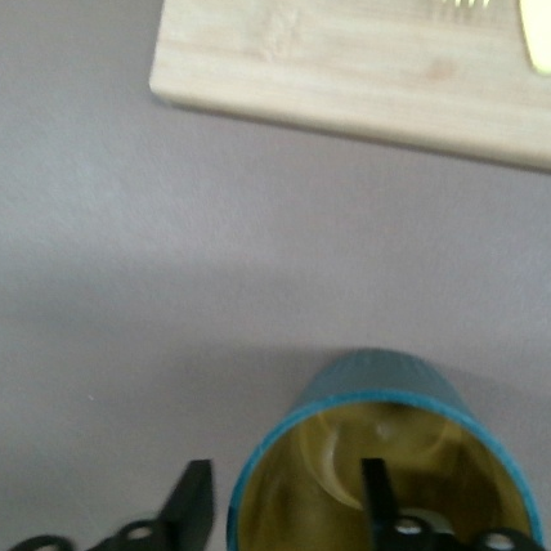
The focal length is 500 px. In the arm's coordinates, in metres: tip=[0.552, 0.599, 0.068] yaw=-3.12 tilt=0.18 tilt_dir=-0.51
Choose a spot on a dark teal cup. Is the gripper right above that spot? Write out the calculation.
Dark teal cup: at (384, 373)
Going straight down, the gripper lands at: (307, 445)
Error right in the image ≈ 0.033 m
Error up in the image ≈ 0.034 m
Image right, in the arm's axes = (cos(yaw), sin(yaw)) = (cos(-3.12), sin(-3.12)) = (-1.000, -0.022)
Image up, in the arm's axes = (-sin(yaw), cos(yaw)) = (0.022, -1.000)
Move = error right · image right + error up · image up = 0.033 · (-1.000, -0.022) + 0.034 · (0.022, -1.000) = (-0.032, -0.035) m
New position = tip + move = (0.552, 0.599) + (-0.032, -0.035) = (0.520, 0.564) m
Length of the move = √((-0.032)² + (-0.035)²) = 0.047 m
Lined up (within 0.02 m)? 0.047 ≥ 0.02, so no
